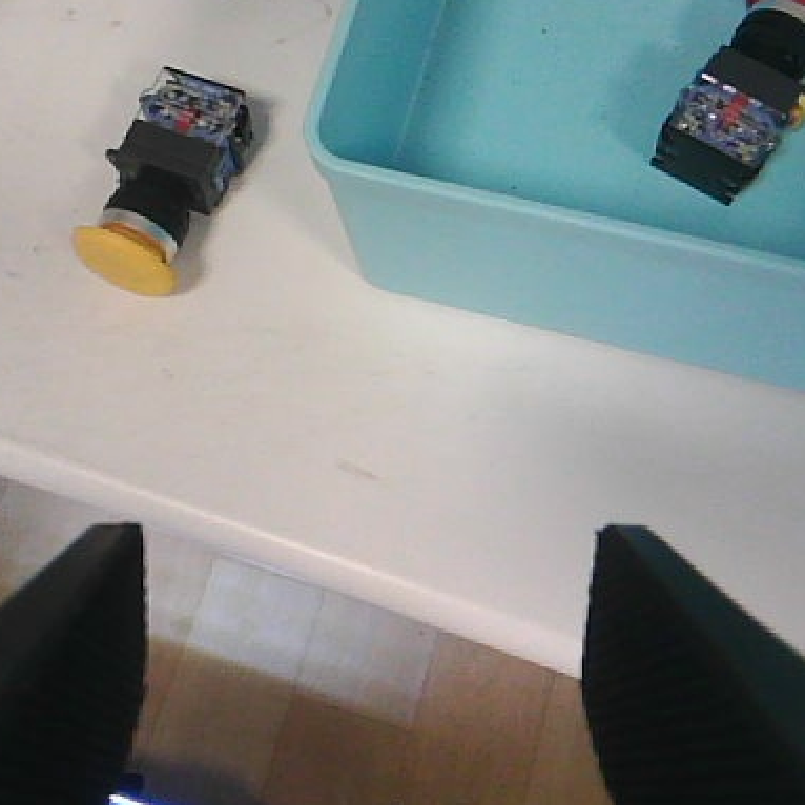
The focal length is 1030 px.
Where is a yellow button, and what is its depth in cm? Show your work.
Location: (116, 253)
Endpoints: (74, 232), (176, 283)
Span in pixels = sqrt((176 - 74)^2 + (283 - 232)^2) = 114 px
Actual span ≈ 3.7 cm
Depth = focal length * actual span / span in pixels = 1030 * 3.7 / 114 = 33.4 cm
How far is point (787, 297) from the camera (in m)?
0.28
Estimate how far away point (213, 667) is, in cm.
107.6
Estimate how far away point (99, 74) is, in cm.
41.2
